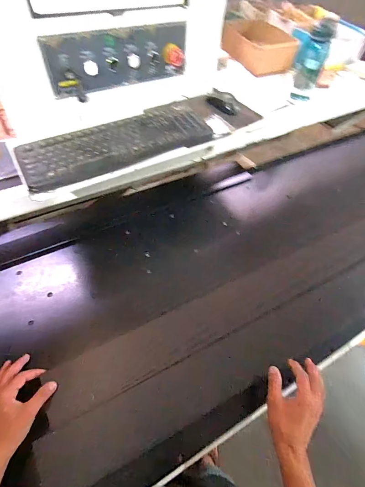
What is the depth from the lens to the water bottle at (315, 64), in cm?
101.8
